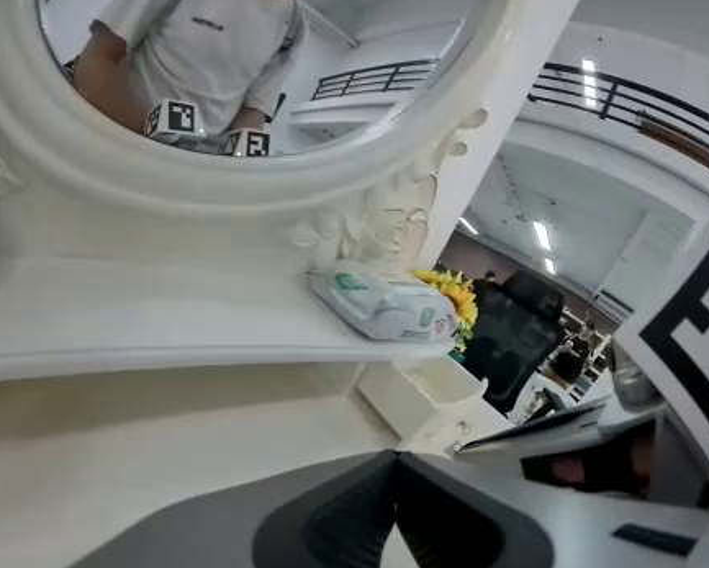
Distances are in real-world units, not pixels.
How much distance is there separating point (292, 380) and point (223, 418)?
9.2 cm

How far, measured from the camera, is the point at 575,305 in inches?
147.62

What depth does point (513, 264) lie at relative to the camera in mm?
4129

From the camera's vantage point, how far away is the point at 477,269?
4.477 meters

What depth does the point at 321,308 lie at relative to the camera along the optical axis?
256 mm

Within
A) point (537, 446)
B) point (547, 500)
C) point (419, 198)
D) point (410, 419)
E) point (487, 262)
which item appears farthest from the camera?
point (487, 262)

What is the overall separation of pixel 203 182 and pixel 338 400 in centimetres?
24.7

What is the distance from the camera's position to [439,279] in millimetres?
409

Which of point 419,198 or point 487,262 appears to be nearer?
point 419,198

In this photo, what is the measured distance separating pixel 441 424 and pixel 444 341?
14.7cm

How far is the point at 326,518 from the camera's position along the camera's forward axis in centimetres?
5.1

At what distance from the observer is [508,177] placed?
125.86 inches

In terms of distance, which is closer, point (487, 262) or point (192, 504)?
point (192, 504)

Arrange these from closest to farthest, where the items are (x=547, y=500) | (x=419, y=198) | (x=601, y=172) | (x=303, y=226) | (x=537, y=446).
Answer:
(x=547, y=500), (x=537, y=446), (x=303, y=226), (x=419, y=198), (x=601, y=172)

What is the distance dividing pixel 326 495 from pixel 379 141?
29.2cm

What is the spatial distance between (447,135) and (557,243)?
478.2 cm

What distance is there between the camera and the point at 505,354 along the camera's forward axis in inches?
44.93

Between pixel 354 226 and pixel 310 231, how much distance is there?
0.183ft

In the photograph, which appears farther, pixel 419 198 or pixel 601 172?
pixel 601 172

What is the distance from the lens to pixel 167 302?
0.519ft

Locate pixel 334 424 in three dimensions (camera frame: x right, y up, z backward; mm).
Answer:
(-23, -141, -226)

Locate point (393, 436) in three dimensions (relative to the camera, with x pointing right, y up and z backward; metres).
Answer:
(0.040, -0.166, -0.235)

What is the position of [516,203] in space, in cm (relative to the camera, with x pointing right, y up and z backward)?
(268.2, 148.5, -370.1)
